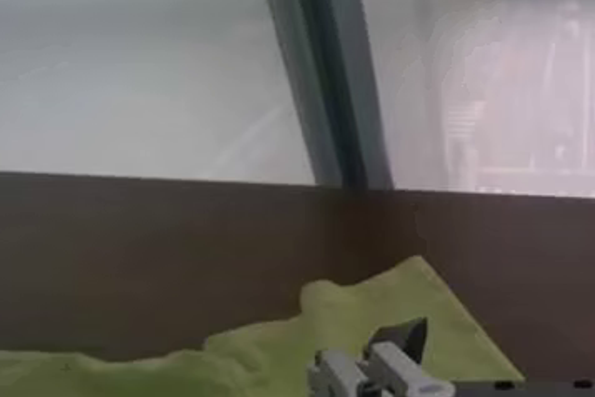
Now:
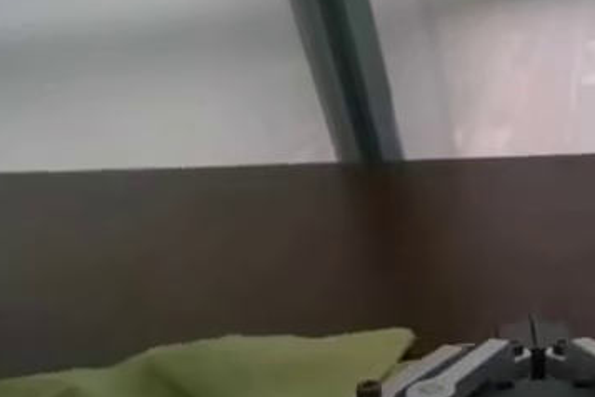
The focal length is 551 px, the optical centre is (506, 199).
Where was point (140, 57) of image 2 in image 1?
[76, 31]
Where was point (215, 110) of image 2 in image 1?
[166, 100]
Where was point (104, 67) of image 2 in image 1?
[29, 38]
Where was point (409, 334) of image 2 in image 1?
out of view
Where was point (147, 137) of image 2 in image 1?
[83, 123]
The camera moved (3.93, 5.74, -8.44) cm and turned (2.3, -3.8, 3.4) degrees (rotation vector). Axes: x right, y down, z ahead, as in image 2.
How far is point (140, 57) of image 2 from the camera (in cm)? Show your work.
Same point in image 1: (76, 31)
Lens distortion: too large to triangulate
Estimated depth: about 77.4 cm
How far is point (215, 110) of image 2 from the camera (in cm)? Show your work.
Same point in image 1: (166, 100)
Lens distortion: small
Without the rotation = (166, 100) rotated by (-2.3, 3.8, -3.4) degrees = (212, 144)
Parallax in y = 144 - 110 = 34 px
Pixels from centre = 144 - 199 = -55 px
Depth = (focal length * move down - pixels from centre * move ahead) / parallax = (551 * 5.74 - (-55) * (-8.44)) / 34 = (3162.74 - 464.2) / 34 = 2698.54 / 34 = 79.4 cm
